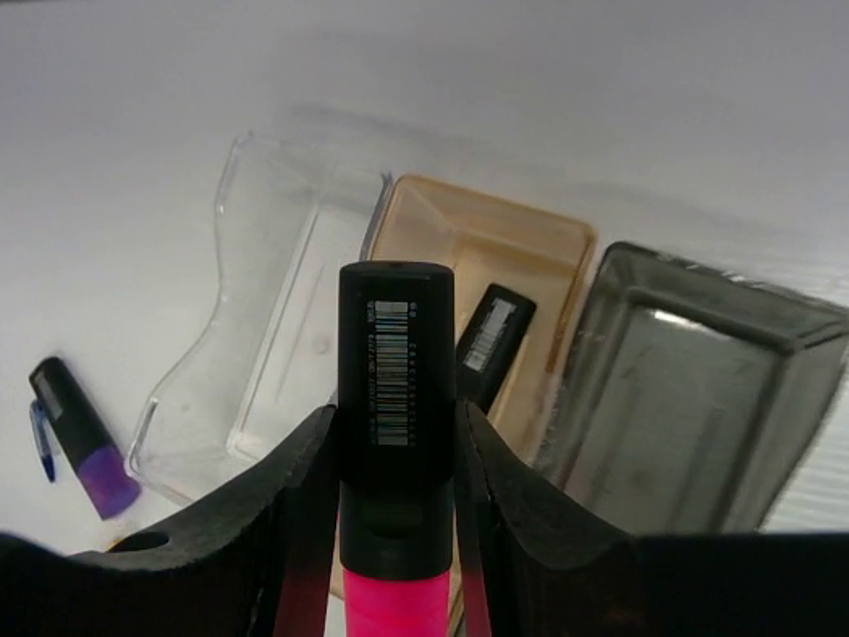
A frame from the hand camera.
Depth reading at the pink marker at 397,356 (millimetres)? Answer in JSON. Answer: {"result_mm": 134}
Depth reading at the purple marker at 84,440 (millimetres)? Answer in JSON. Answer: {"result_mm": 355}
Depth reading at the blue pen at 38,416 (millimetres)? Answer in JSON. Answer: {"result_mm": 384}
How wide do my fingers need to spread to hold the purple marker at 84,440 (millimetres)? Answer in JSON. Answer: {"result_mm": 25}
Distance of the purple marker at 84,440 relative to the pink marker at 397,356 (millimetres)? Answer in JSON. Answer: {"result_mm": 292}
